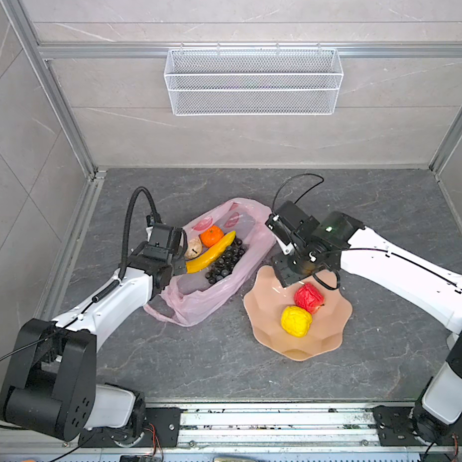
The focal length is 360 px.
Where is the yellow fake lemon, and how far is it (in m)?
(294, 318), 0.838 m
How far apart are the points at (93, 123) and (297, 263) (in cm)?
81.6
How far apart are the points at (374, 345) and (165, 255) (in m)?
0.542
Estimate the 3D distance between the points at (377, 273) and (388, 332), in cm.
44.9
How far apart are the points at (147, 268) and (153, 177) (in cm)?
62.7
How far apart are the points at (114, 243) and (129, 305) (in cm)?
51.8
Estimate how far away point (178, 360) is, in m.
0.840
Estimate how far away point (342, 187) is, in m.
1.183
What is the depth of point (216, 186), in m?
1.185
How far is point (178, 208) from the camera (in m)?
1.127
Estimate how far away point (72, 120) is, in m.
1.101
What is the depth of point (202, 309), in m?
0.871
